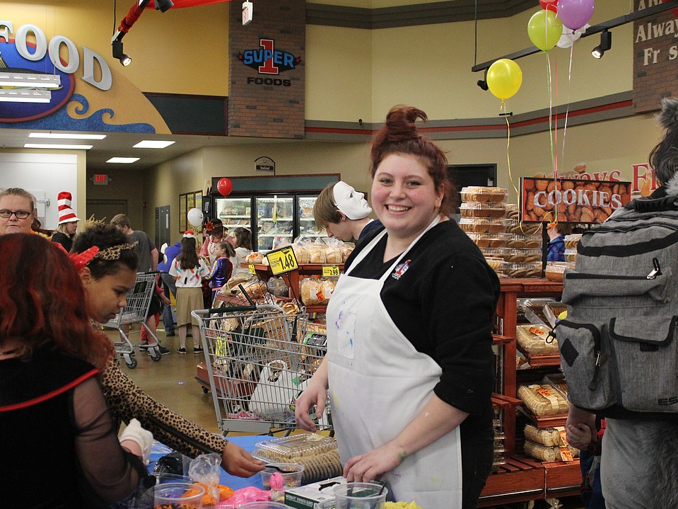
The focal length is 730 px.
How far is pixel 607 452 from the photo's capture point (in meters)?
1.92

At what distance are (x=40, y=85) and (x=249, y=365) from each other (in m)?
8.33

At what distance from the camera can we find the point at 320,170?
14.9 meters

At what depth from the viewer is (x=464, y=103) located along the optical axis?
1419 centimetres

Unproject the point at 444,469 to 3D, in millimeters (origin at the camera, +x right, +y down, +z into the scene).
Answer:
(282, 572, 1938)

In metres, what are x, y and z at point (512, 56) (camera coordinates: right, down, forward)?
(2.26, -2.57, 9.42)

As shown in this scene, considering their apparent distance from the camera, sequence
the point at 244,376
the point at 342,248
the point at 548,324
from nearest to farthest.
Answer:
the point at 244,376 < the point at 548,324 < the point at 342,248

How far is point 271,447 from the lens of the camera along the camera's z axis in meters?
2.45

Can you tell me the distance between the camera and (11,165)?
13.8 metres

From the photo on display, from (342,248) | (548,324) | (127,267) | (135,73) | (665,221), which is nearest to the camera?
(665,221)

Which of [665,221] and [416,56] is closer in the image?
[665,221]

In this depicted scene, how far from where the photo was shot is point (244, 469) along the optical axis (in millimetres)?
2004

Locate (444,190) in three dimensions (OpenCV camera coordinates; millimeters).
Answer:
(307, -187, 2113)

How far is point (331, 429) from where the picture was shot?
3.03 meters

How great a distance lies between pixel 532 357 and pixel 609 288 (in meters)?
2.44

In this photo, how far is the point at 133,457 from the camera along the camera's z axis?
171cm

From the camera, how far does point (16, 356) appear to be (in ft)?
4.70

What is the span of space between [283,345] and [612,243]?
2.53 m

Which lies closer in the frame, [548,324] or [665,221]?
[665,221]

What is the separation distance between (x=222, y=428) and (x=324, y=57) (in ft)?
39.4

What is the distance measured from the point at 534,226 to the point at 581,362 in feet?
10.5

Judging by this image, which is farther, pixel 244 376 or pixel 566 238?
pixel 566 238

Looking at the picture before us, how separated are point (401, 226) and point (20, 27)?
1204cm
